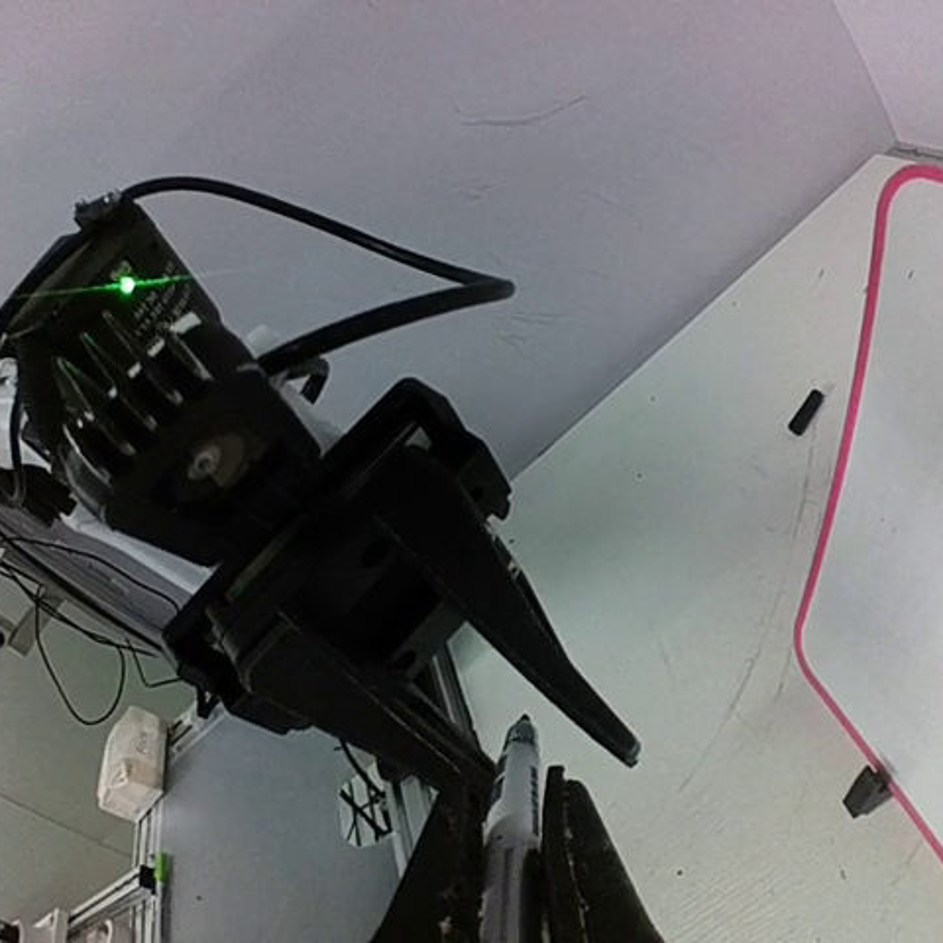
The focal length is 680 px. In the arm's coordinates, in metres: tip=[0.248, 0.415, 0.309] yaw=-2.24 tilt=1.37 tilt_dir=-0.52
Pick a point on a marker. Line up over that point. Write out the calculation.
Marker: pixel (503, 875)
Going straight down, the gripper lands at: (874, 938)
Gap right in the image ~ 0.007 m, ignoring height (the point only appears left of the landing spot because of the viewpoint)
Gap up in the image ~ -0.015 m, ignoring height (the point only appears above the landing spot because of the viewpoint)
Image right, in the arm's axes = (cos(yaw), sin(yaw)) = (cos(-2.24), sin(-2.24)) = (-0.620, -0.784)
Image up, in the arm's axes = (-sin(yaw), cos(yaw)) = (0.784, -0.620)
Move = gap right * image right + gap up * image up = 0.007 * (-0.620, -0.784) + (-0.015) * (0.784, -0.620) = (-0.016, 0.004) m
Target = tip + move = (0.248, 0.415) + (-0.016, 0.004) = (0.232, 0.419) m
Distance to move = sqrt((-0.016)**2 + 0.004**2) = 0.016 m
Already lined up (within 0.02 m)? 0.016 < 0.02, so yes
